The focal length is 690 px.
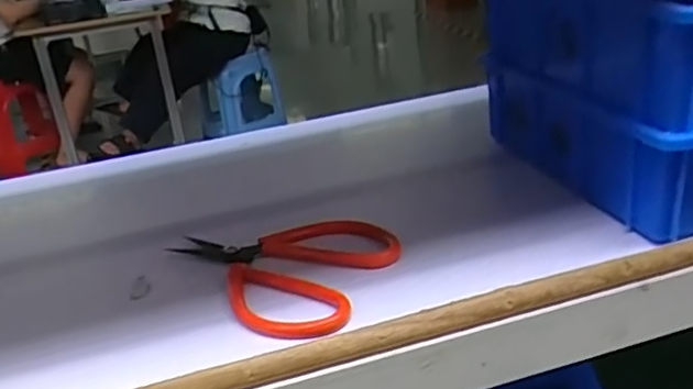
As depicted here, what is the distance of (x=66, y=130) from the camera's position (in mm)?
2686

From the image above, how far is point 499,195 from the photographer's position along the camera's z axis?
0.515 metres

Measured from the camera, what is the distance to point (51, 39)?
2.455 m

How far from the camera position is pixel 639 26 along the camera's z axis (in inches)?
13.08

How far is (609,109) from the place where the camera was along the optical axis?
364 millimetres

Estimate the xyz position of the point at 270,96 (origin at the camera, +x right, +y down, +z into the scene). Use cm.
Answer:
(-32.7, -42.1, 294.8)

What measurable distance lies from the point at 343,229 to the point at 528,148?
0.149m

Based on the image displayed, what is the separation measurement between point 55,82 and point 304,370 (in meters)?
2.507

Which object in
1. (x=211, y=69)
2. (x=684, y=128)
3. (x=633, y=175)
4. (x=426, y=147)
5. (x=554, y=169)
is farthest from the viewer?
(x=211, y=69)

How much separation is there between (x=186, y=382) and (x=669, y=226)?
25.0 centimetres

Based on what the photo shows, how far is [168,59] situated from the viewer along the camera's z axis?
2.592 meters

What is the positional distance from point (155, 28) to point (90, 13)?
25.7 centimetres

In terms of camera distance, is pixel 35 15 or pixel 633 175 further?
pixel 35 15

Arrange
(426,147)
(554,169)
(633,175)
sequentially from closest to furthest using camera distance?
(633,175), (554,169), (426,147)

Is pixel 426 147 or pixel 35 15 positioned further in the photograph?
pixel 35 15

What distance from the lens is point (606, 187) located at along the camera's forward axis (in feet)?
1.253

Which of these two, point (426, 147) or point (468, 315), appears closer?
point (468, 315)

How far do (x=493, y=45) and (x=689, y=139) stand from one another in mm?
180

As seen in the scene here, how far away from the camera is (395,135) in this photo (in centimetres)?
54.8

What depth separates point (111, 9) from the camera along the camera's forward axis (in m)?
2.485

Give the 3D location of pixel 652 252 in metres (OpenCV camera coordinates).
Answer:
(0.156, 0.029, 0.351)

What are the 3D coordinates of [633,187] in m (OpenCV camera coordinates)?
(0.150, -0.004, 0.360)

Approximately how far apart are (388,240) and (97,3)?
2.339 m
